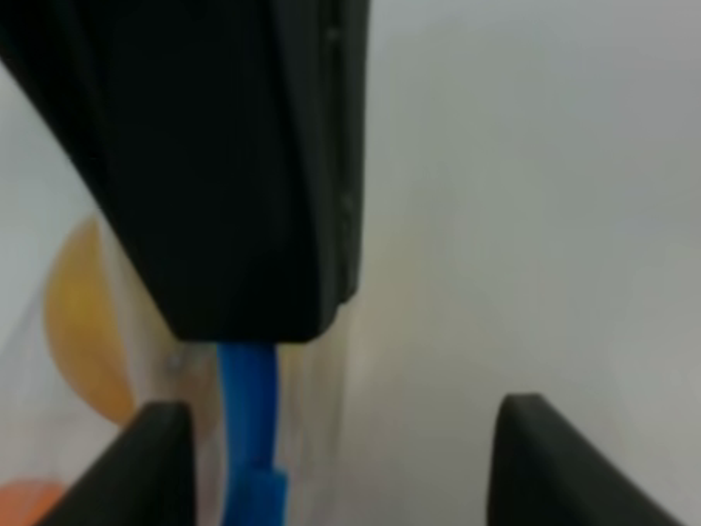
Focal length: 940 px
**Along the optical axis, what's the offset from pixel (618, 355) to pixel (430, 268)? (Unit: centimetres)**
3.9 cm

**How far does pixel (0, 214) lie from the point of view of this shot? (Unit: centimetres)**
42.7 cm

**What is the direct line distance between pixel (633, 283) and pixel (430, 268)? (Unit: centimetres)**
6.0 cm

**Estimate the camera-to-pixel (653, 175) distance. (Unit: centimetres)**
23.0 cm

